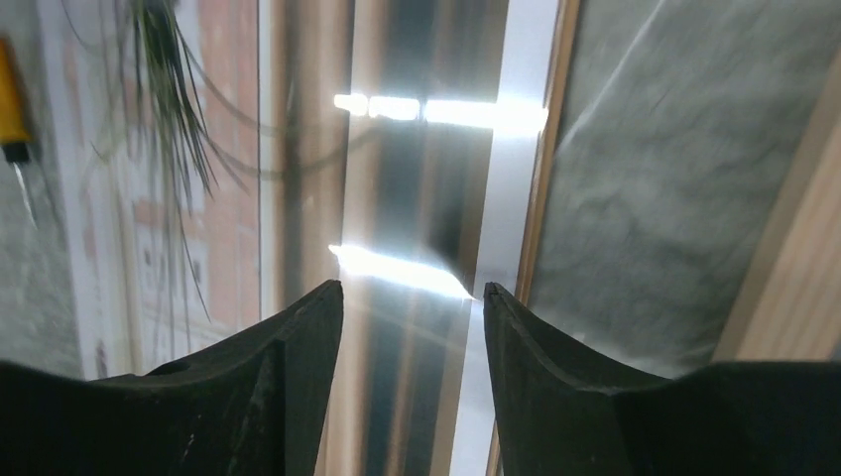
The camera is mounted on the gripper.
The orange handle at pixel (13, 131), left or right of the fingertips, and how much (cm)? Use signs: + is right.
-27

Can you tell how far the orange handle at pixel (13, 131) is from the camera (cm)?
28

